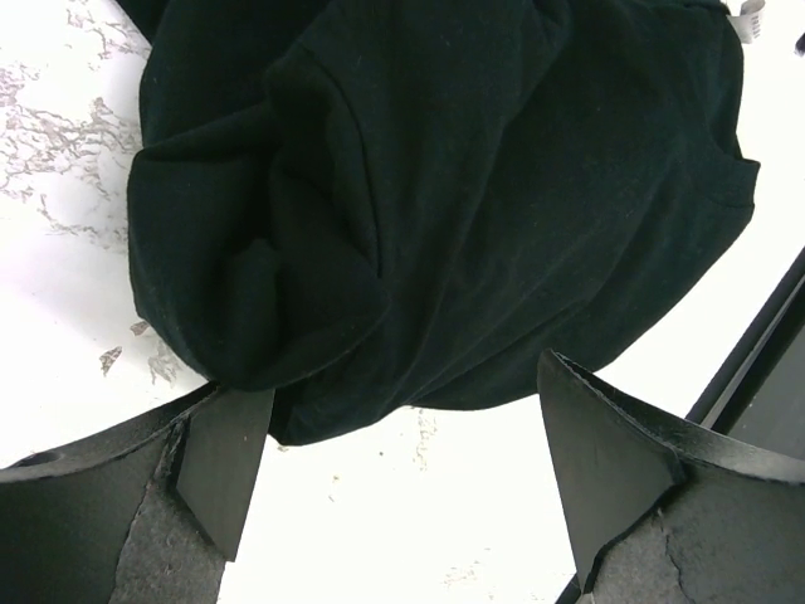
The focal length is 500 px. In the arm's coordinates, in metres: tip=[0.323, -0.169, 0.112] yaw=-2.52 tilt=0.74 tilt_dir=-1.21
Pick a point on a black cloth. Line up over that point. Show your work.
Black cloth: pixel (395, 198)
Where the gripper would land: (392, 350)
Offset right in the image ≈ 0.000 m
Offset up in the image ≈ 0.049 m
Image right, in the arm's axes = (cos(yaw), sin(yaw)) = (cos(-2.52), sin(-2.52)) = (-0.813, -0.582)
Image up, in the arm's axes = (-sin(yaw), cos(yaw)) = (0.582, -0.813)
Move = offset right × image right + offset up × image up = 0.000 × (-0.813, -0.582) + 0.049 × (0.582, -0.813) = (0.029, -0.040) m
New position = tip + move = (0.323, -0.169) + (0.029, -0.040) = (0.352, -0.209) m
Distance to move = √(0.029² + (-0.040)²) = 0.049 m
Lined up before moving (within 0.02 m)? 0.049 ≥ 0.02, so no
